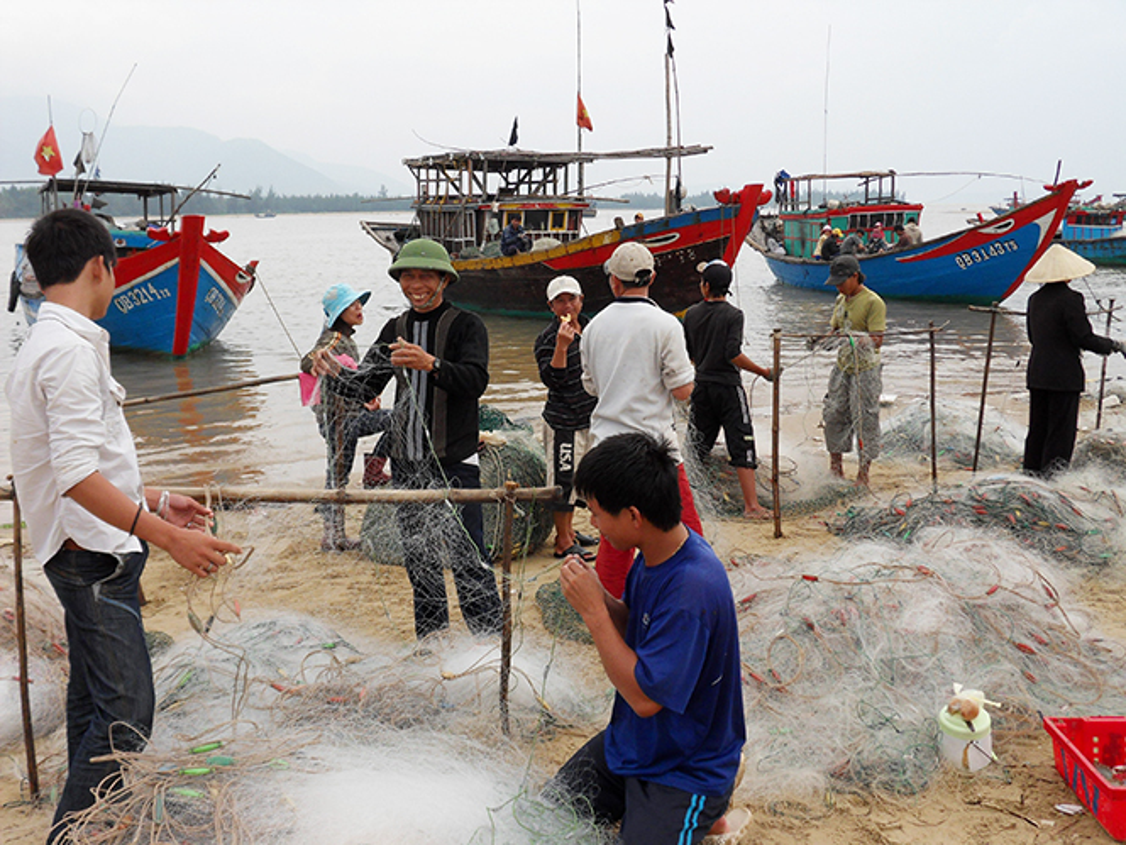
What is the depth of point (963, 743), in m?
2.846
